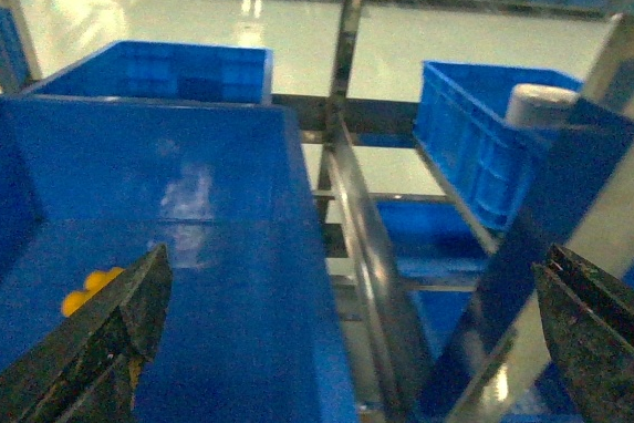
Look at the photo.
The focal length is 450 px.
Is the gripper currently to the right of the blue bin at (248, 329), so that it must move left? yes
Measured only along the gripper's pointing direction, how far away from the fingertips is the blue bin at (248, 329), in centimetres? 23.9
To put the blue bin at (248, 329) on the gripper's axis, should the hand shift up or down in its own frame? down
